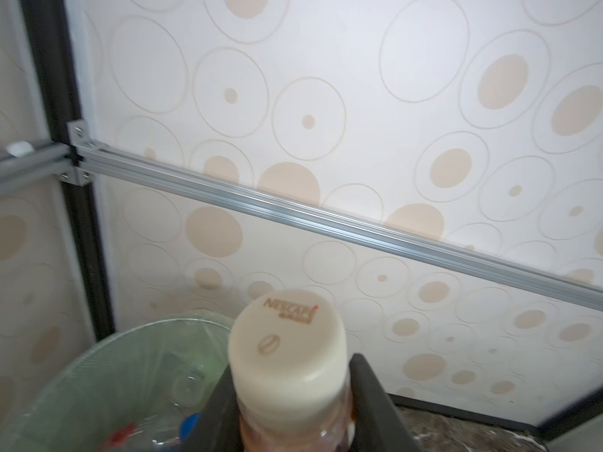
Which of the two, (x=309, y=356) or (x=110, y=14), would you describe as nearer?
(x=309, y=356)

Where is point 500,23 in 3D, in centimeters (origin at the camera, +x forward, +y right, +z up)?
(30.0, 23.3, 22.2)

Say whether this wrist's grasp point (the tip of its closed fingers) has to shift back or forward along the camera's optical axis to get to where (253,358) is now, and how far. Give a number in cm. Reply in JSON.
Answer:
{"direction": "back", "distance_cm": 3.2}

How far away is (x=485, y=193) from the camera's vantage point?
1.326ft

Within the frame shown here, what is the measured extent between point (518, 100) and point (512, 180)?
11.1cm

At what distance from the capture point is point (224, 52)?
1.059ft

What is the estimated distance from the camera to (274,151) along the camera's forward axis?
0.383m

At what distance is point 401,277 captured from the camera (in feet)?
1.656

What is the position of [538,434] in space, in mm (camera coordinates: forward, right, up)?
(708, 654, -540)

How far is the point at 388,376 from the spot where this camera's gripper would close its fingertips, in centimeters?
69.7

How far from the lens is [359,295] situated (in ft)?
1.755

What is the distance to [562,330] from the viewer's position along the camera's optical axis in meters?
0.561

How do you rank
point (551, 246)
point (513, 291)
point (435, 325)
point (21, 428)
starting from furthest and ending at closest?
point (435, 325) > point (513, 291) > point (551, 246) > point (21, 428)

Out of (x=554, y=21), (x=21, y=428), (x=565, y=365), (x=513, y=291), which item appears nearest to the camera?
(x=21, y=428)

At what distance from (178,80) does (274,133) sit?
0.468 feet

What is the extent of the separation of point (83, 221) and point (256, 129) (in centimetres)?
33.3

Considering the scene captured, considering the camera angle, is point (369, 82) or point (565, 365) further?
point (565, 365)

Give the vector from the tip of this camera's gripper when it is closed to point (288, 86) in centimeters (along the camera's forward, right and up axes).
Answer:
(24.4, -1.6, 22.5)

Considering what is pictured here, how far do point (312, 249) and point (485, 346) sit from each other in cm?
48.2

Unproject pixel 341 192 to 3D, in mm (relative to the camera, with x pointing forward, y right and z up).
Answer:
(412, 65, 51)

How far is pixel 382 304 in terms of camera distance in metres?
0.546

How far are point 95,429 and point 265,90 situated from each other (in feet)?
1.546

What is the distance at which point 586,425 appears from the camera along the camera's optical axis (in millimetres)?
661

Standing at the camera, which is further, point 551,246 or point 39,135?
point 551,246

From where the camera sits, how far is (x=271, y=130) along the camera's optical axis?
1.209 feet

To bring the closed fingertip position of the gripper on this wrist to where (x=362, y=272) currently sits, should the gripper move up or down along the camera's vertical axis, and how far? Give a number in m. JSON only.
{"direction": "down", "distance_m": 0.036}

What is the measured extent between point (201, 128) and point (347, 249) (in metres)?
0.309
